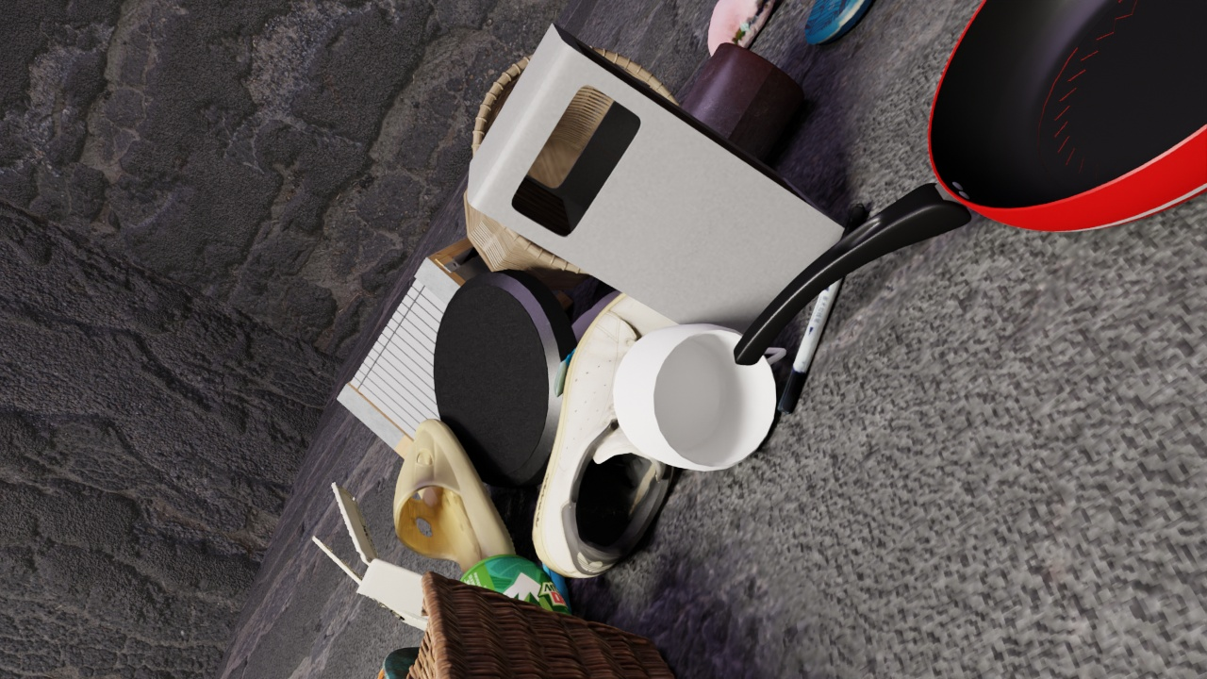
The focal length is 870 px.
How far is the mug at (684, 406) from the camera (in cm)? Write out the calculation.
Edges: (612, 394), (776, 394)
Actual span across the line of sight ≈ 10.8 cm
Span in the image = 776 - 612 = 164 px
Distance from the camera = focal length · actual span / span in the image = 870 · 10.8 / 164 = 57.3 cm
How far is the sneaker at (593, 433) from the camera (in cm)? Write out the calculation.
Edges: (637, 300), (578, 577)
Actual span across the line of sight ≈ 21.1 cm
Span in the image = √((637 - 578)² + (577 - 300)²) = 283 px
Distance from the camera = focal length · actual span / span in the image = 870 · 21.1 / 283 = 64.9 cm
